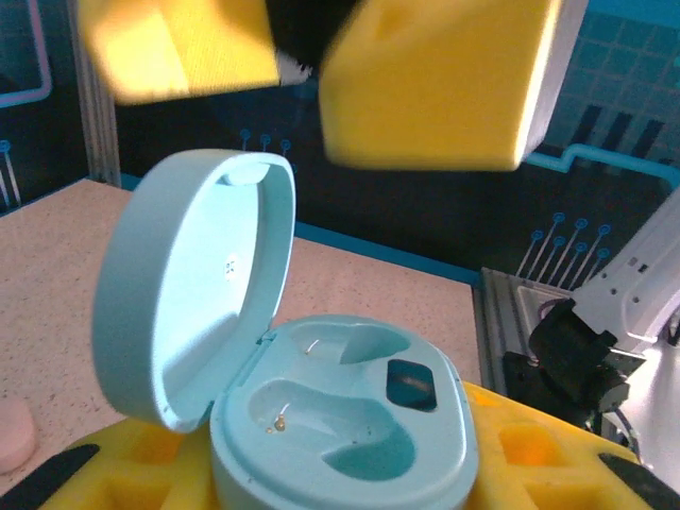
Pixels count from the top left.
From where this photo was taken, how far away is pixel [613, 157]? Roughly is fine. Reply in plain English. Pixel [613, 157] is at a depth of 60 cm.
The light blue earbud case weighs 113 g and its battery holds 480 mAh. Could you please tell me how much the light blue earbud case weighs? It weighs 113 g.
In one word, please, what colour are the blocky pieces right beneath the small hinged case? Yellow
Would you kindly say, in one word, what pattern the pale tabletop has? Speckled
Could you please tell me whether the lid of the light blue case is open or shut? The lid of the light blue case is open.
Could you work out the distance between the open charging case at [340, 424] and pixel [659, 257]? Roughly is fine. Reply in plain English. The distance of the open charging case at [340, 424] from pixel [659, 257] is about 38 cm.
